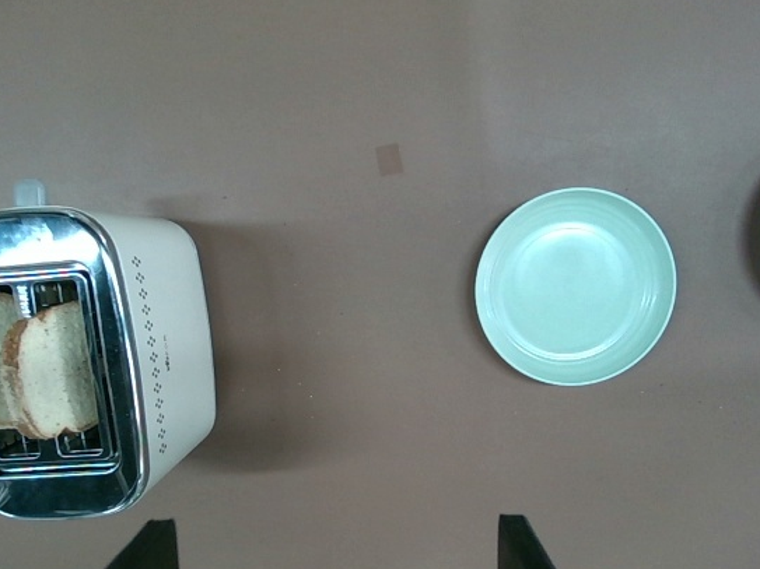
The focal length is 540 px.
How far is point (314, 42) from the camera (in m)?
0.546
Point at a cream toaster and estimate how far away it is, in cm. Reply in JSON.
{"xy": [168, 347], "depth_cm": 47.7}
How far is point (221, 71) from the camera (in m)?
0.555
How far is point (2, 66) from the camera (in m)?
0.567
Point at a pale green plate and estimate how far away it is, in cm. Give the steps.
Position in the image: (577, 284)
Edges: (475, 287), (676, 287)
Span in pixels = 676 - 475 = 201 px
Real span: about 20.2 cm
Depth = focal length * real span / span in pixels = 540 * 20.2 / 201 = 54.3 cm
